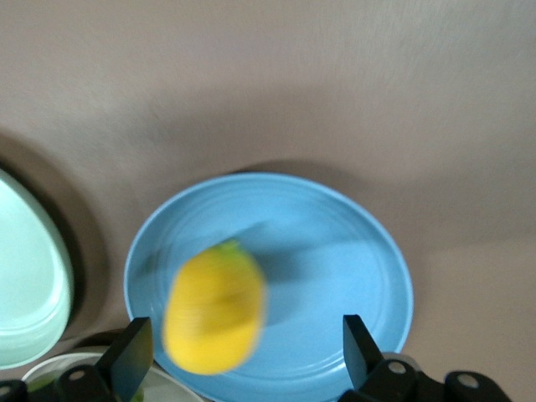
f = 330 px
Query: Across and up/down, how far is the blue plate located at [335, 277] from where the TCP is pointing? Measure in inches.
Result: 2.2 inches right and 0.0 inches up
Query: How far apart are the fingertips and the lemon located at [214, 311]? Measure in inches.
Result: Approximately 1.1 inches
Query: How far ahead of your fingertips is the blue plate located at [335, 277], counting only the way the gripper faces? Measure in inches.
Result: Approximately 2.3 inches
